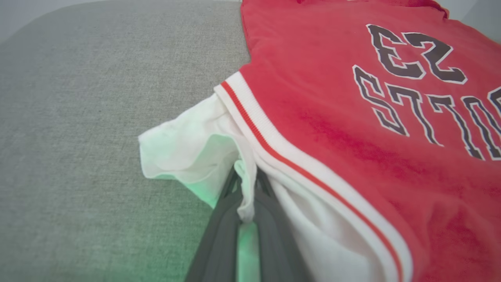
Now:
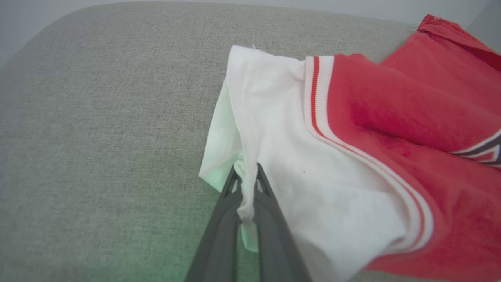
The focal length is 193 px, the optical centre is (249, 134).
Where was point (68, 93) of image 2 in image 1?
[34, 99]
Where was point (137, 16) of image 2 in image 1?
[114, 15]
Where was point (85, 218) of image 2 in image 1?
[42, 236]
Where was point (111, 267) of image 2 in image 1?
out of view
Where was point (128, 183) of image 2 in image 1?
[89, 197]
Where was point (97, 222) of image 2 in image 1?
[55, 240]
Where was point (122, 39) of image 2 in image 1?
[95, 40]
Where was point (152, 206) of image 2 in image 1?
[113, 222]
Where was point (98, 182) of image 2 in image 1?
[58, 197]
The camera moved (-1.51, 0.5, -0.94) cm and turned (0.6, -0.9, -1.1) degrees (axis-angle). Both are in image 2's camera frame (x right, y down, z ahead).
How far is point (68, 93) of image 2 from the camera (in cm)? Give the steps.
In image 1: (34, 99)
Lens distortion: too large to triangulate
Estimated depth ≈ 15.5 cm
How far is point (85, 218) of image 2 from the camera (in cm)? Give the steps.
In image 1: (42, 236)
Lens distortion: too large to triangulate
Estimated depth ≈ 10.3 cm
